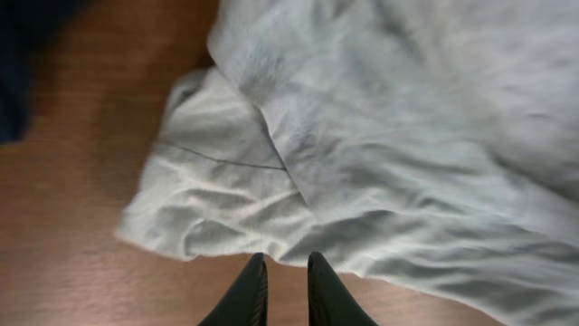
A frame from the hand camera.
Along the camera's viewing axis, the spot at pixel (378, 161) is 7.0 inches out.
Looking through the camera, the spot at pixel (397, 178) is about 7.1 inches away.
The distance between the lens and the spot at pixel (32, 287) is 7.2 inches.
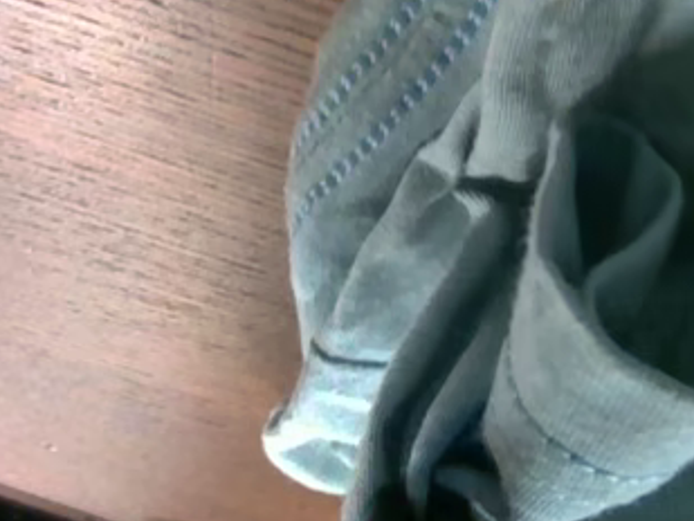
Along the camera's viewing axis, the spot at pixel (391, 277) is 4.1 inches out.
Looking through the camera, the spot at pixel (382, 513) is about 3.3 inches away.
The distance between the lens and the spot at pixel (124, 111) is 4.8 inches.
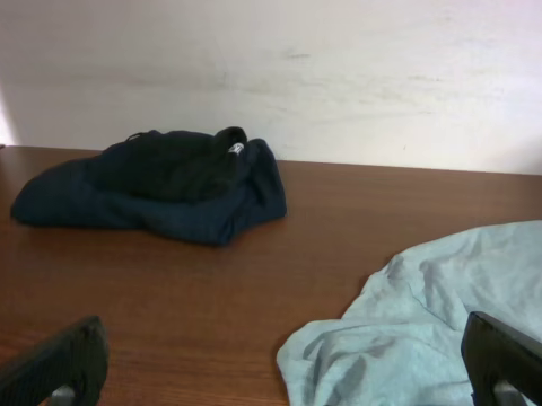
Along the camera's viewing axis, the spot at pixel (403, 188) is 21.1 inches out.
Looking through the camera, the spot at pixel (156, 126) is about 25.0 inches away.
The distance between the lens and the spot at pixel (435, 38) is 20.1 inches.
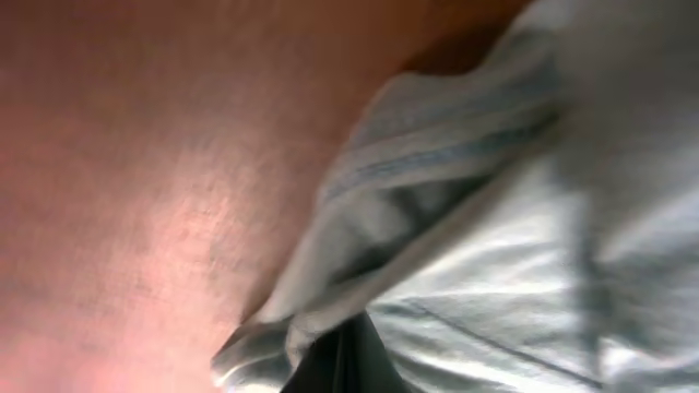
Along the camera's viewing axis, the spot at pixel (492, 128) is 2.7 inches out.
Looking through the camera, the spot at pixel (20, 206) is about 4.5 inches away.
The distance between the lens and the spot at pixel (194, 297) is 4.6 inches.
